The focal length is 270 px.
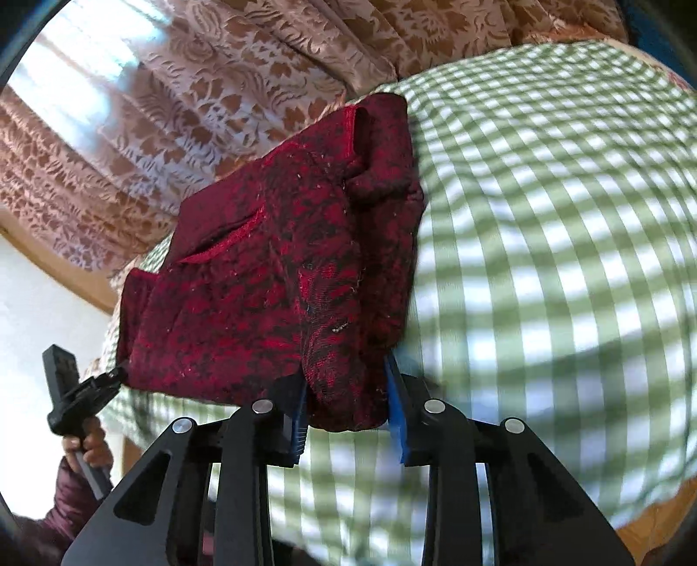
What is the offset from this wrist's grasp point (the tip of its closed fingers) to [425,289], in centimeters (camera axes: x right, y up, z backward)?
(4.1, 3.8, -1.4)

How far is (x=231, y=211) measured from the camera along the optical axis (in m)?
0.271

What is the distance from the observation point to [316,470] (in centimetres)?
13.7

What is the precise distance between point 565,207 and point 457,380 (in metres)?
0.123

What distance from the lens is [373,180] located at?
0.179m

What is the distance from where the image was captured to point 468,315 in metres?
0.126

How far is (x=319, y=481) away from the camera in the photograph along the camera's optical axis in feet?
0.438

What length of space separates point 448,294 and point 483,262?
0.091 ft

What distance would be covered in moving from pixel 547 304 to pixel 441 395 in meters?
0.071

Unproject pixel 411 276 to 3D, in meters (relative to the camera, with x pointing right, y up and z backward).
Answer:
(0.036, 0.010, -0.151)

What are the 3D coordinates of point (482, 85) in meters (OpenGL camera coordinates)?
(0.167, 0.262, -0.231)

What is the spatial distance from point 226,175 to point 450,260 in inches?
23.59

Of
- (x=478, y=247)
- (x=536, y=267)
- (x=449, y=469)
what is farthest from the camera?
(x=478, y=247)

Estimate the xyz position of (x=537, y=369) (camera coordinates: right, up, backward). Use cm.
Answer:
(8.9, -3.6, -10.0)

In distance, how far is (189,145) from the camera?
45.1 centimetres

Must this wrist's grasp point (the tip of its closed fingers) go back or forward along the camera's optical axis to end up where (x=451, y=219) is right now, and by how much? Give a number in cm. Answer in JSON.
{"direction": "forward", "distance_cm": 3.2}

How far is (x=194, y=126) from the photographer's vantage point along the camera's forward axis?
1.450 ft

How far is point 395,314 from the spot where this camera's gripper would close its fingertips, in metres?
0.036

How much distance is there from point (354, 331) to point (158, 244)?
0.891 meters

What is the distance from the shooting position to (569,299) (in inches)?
4.02

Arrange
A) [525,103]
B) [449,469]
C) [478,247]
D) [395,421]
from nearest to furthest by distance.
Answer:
1. [449,469]
2. [395,421]
3. [478,247]
4. [525,103]

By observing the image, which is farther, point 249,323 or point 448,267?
point 249,323

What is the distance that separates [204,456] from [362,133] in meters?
0.243

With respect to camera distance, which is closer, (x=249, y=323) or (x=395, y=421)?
(x=395, y=421)

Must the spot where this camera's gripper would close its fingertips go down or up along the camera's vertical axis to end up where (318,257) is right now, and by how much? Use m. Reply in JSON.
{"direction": "up", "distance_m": 0.052}

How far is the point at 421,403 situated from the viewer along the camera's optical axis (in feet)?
0.258

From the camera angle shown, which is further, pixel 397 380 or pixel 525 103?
pixel 525 103
